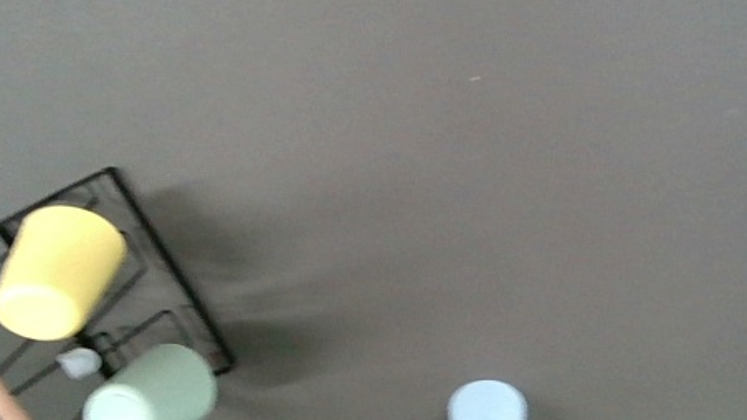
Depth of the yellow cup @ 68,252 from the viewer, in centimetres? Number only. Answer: 48.2
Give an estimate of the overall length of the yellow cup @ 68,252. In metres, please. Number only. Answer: 0.110
